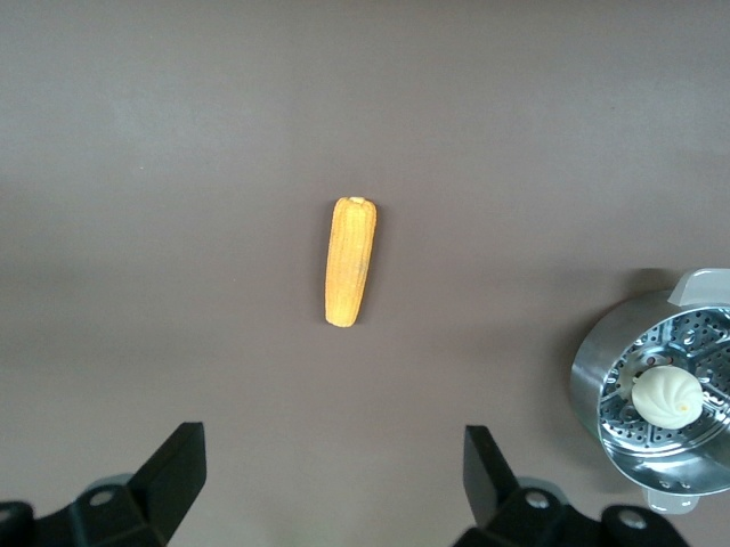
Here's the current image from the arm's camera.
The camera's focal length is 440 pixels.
**distance gripper fingertips→the corn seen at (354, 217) in mm? Roughly is fine. Format: JSON**
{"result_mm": 352}

